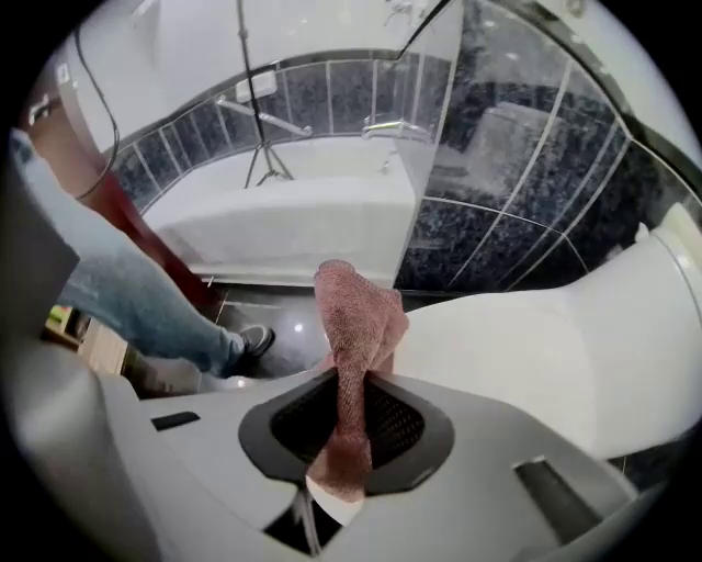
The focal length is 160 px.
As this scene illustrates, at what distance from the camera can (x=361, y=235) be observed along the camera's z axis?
1.530ft

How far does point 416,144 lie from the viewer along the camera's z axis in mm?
342

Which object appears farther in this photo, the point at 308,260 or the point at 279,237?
the point at 308,260

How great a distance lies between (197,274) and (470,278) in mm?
1235

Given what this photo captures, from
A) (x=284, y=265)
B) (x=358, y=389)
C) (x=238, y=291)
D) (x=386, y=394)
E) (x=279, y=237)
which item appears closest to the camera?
(x=386, y=394)

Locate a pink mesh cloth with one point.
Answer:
(353, 330)

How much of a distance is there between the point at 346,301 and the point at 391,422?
7.6 cm

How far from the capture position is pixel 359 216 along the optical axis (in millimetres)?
417

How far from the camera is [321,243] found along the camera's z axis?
50.1 centimetres

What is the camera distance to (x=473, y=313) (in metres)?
0.184

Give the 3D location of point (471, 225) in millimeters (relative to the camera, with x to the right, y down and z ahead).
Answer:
(316, -160, 373)

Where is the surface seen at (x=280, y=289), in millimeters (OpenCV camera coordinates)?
(-310, 17, 675)

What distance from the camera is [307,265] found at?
594 millimetres

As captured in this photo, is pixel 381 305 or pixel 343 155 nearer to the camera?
pixel 381 305

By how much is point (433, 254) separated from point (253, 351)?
2.254ft

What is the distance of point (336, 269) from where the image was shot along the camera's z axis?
12.0cm

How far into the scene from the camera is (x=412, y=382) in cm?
8.2

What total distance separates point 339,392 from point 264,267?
64.2 centimetres
